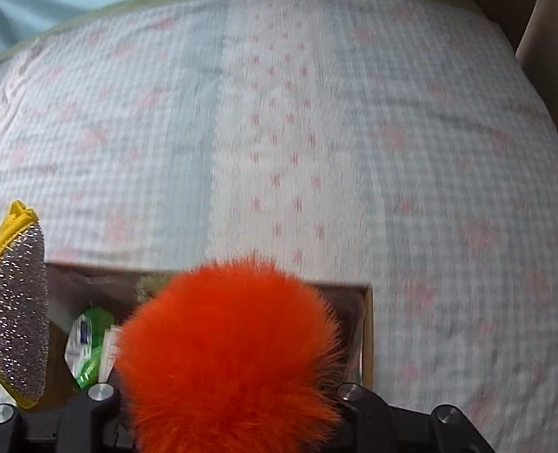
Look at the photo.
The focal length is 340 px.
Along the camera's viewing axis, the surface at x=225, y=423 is 0.064 meters out.
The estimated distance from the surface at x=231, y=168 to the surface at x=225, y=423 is 0.365 meters.
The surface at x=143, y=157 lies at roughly 0.427 meters from the camera.
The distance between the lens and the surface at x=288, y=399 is 0.068 meters.
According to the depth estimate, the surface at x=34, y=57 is 0.561 meters from the camera.
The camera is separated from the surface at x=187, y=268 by 0.367 meters.
